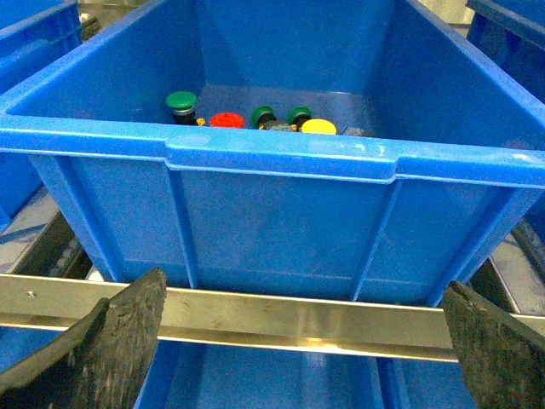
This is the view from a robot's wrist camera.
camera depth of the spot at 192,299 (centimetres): 27
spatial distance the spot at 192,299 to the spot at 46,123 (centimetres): 16
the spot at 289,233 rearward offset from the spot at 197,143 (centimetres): 5
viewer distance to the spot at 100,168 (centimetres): 20
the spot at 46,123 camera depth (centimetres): 19
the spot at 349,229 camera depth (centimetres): 22
